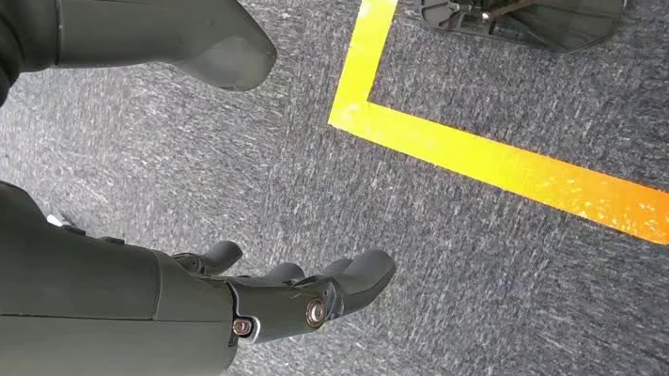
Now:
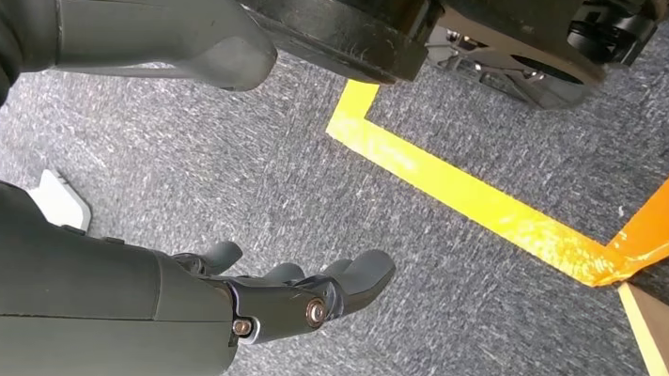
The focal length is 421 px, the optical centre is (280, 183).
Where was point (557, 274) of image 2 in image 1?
[619, 237]
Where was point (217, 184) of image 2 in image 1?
[222, 200]
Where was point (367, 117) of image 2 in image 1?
[370, 98]
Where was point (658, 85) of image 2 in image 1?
out of view
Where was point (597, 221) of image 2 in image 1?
[657, 167]
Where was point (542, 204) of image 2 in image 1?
[586, 158]
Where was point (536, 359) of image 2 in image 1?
[612, 341]
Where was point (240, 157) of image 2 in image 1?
[241, 167]
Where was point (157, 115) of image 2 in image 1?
[152, 139]
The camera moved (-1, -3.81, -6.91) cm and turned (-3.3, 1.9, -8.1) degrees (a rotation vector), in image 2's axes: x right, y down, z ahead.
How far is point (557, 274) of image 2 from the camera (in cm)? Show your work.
Match in image 1: (619, 237)
Lens distortion: small
With the camera's turn undone = (619, 237) rotated by (3.3, -1.9, 8.1) degrees = (585, 256)
Disparity in x = 585 - 557 = 28 px
Pixels from centre = 585 - 280 = 305 px
Depth = (focal length * move right - pixels from centre * move ahead) / disparity = (421 * (-1) - 305 * (-6.91)) / 28 = (-421 - (-2107.55)) / 28 = 1686.55 / 28 = 60.2 cm
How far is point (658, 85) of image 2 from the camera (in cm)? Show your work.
Match in image 1: out of view, so can't triangulate
Depth ≈ 51.2 cm
